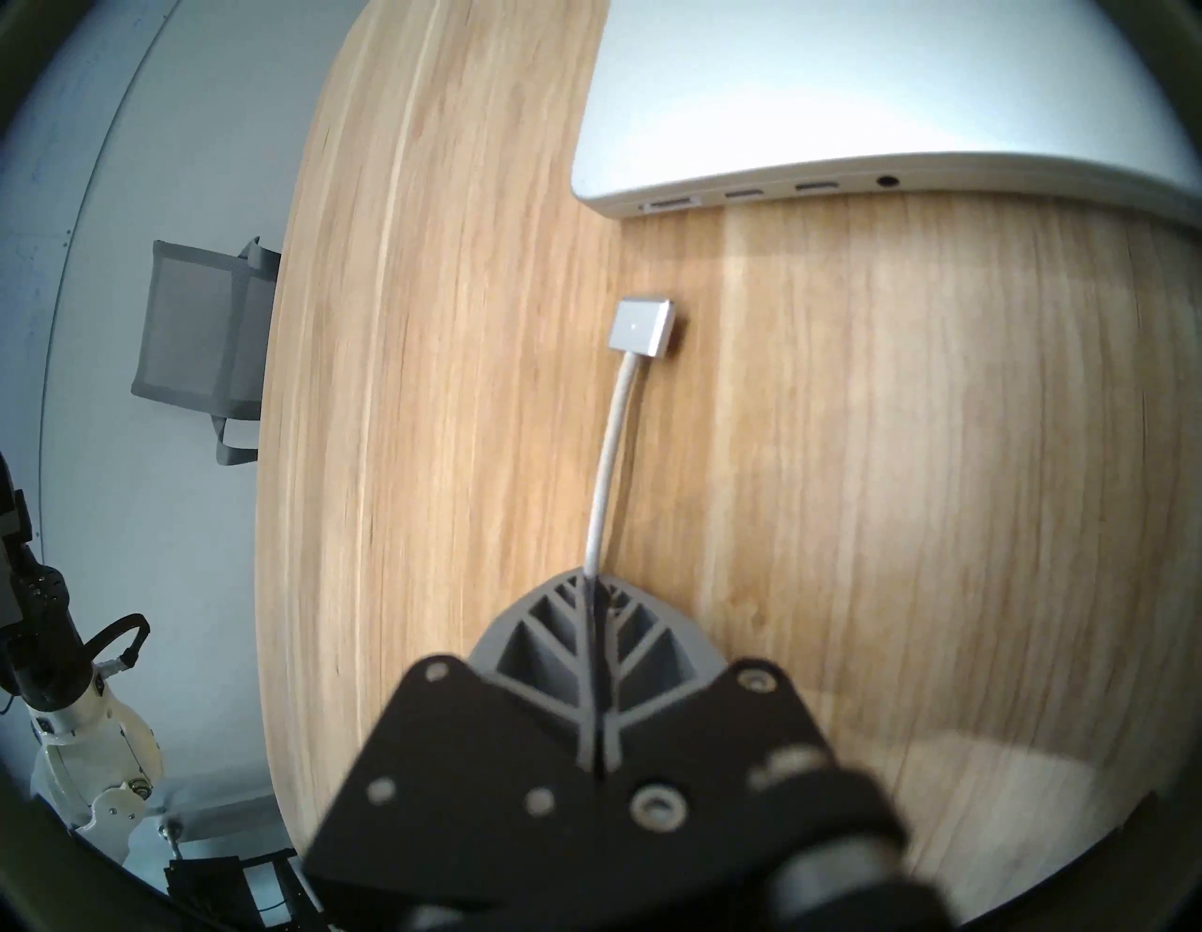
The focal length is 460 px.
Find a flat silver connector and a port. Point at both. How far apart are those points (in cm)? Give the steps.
Flat silver connector: at (644, 325), depth ≈ 10.4 cm
Port: at (669, 204), depth ≈ 10.1 cm
Gap in the image plane ≈ 2.8 cm
Depth gap = 10.4 - 10.1 = 0.3 cm
Total distance = √(gap in the image plane² + depth gap²) = √(2.8² + 0.3²) = 2.8 cm
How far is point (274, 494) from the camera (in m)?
0.374
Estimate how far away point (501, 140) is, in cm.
16.4
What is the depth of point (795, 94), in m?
0.073
